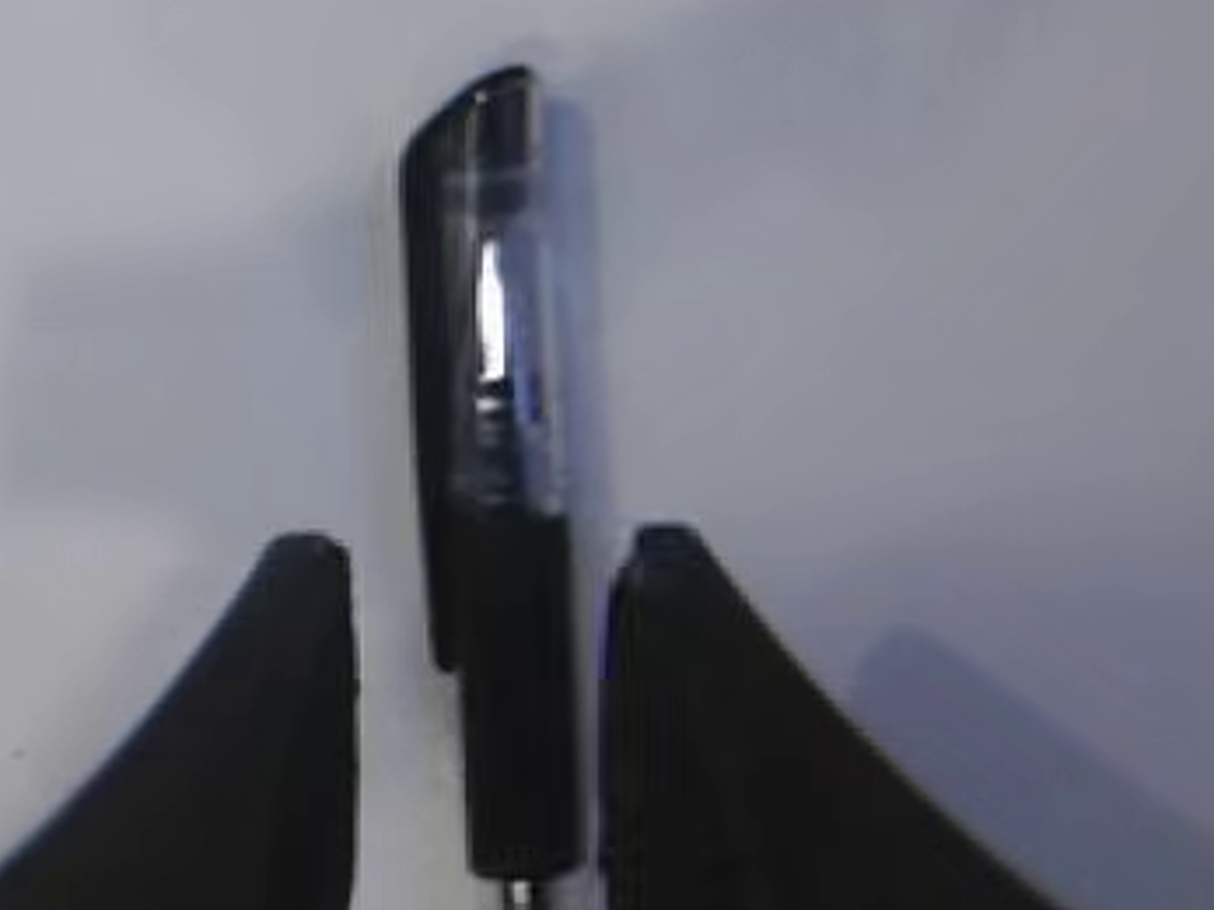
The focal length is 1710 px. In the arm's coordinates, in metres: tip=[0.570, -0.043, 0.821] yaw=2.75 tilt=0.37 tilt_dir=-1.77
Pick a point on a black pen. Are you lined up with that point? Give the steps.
Black pen: at (470, 173)
Where the gripper would land: (484, 494)
Offset right in the image ≈ -0.002 m
Offset up in the image ≈ 0.027 m
Image right, in the arm's axes = (cos(yaw), sin(yaw)) = (cos(2.75), sin(2.75)) = (-0.924, 0.382)
Image up, in the arm's axes = (-sin(yaw), cos(yaw)) = (-0.382, -0.924)
Move = offset right × image right + offset up × image up = -0.002 × (-0.924, 0.382) + 0.027 × (-0.382, -0.924) = (-0.008, -0.026) m
Goal = tip + move = (0.570, -0.043) + (-0.008, -0.026) = (0.562, -0.069) m
Length of the move = √((-0.008)² + (-0.026)²) = 0.027 m
Lined up (within 0.02 m)? 0.027 ≥ 0.02, so no
